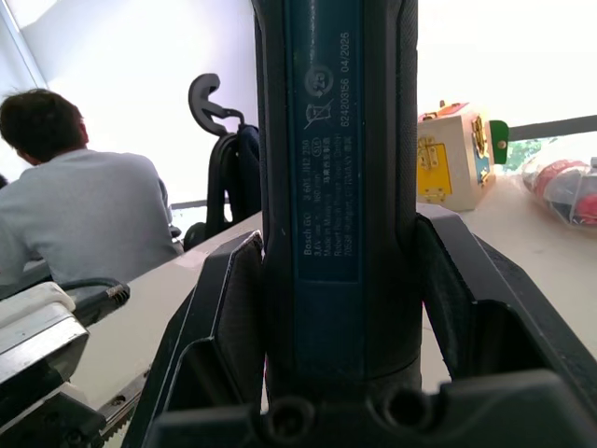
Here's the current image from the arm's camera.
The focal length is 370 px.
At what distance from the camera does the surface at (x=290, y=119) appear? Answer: Its depth is about 74 millimeters.
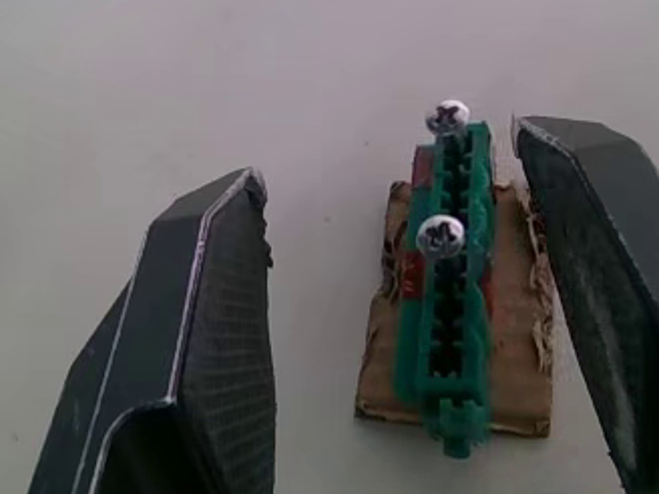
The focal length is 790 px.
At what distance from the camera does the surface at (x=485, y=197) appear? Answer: Its depth is about 115 millimeters.
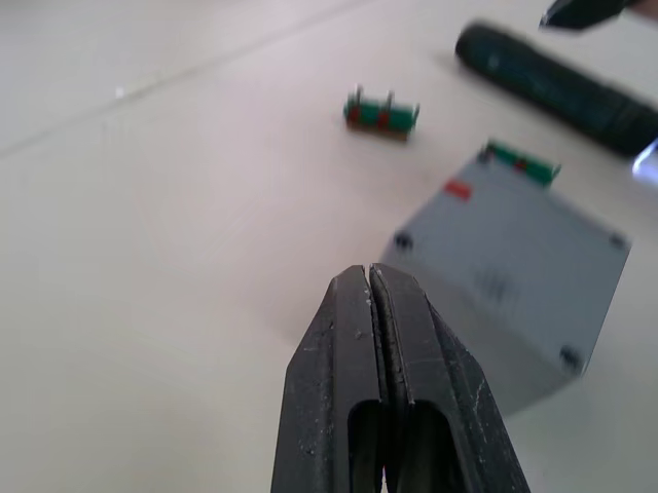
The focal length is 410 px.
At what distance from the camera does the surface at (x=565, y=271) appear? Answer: Its depth is about 152 millimeters.
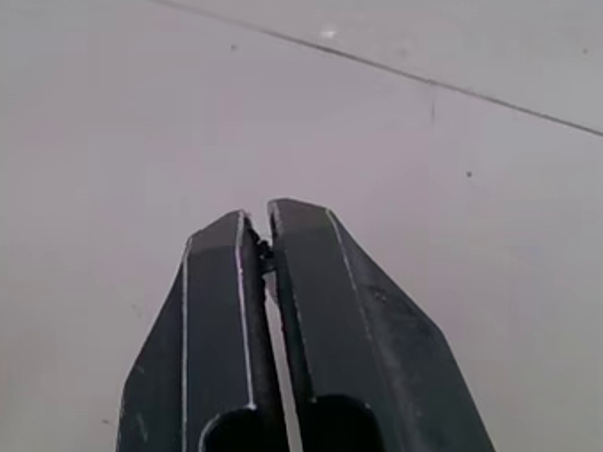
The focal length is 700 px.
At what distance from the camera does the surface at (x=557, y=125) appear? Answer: Its depth is about 235 millimeters.
